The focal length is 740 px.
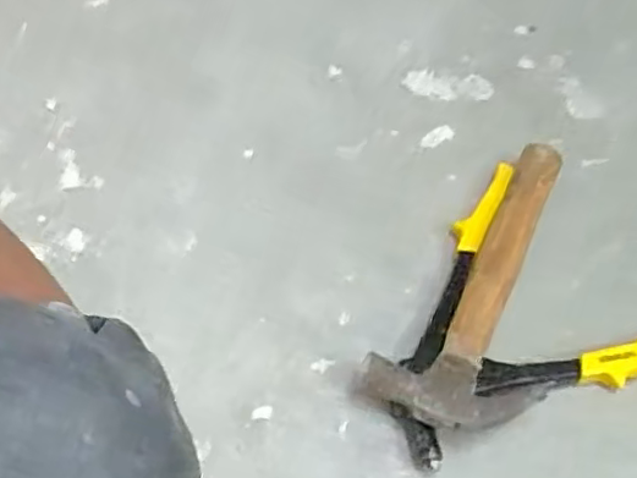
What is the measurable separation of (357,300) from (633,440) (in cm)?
23.6

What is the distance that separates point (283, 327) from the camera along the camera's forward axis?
2.012 feet

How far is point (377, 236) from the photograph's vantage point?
0.652 m

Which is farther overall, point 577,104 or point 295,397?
point 577,104

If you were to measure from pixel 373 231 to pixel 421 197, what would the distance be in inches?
2.30

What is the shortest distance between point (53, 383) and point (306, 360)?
16.93 inches

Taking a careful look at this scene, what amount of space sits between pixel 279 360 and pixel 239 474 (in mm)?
96

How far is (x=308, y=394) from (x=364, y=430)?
2.07 inches

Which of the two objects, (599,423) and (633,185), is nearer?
(599,423)

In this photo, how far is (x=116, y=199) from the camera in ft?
2.255

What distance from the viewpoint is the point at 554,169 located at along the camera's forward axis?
64.1cm

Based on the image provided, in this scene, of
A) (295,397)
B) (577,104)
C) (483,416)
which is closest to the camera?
(483,416)

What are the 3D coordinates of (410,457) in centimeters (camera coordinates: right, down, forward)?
(6.8, 16.3, 54.9)

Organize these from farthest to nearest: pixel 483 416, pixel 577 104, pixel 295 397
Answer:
pixel 577 104 > pixel 295 397 > pixel 483 416

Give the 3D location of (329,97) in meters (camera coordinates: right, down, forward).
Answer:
(0.011, -0.141, 0.744)

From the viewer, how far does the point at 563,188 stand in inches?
26.70

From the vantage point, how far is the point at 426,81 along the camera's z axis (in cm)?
75.5

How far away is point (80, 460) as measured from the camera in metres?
0.168

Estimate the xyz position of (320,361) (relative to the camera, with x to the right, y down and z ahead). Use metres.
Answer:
(0.002, 0.098, 0.594)

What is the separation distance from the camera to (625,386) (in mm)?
572

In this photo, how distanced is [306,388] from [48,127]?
1.205 feet

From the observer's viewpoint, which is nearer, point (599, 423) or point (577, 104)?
point (599, 423)

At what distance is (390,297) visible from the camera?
24.51 inches
